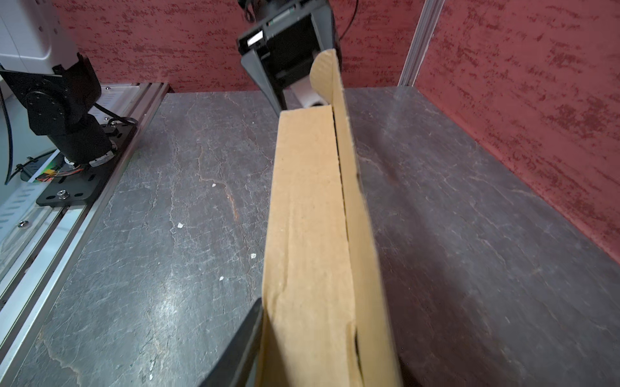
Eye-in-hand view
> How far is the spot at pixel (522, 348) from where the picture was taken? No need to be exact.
23 cm
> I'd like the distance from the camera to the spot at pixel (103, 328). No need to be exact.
22 cm
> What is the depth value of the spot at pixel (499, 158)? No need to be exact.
47 cm
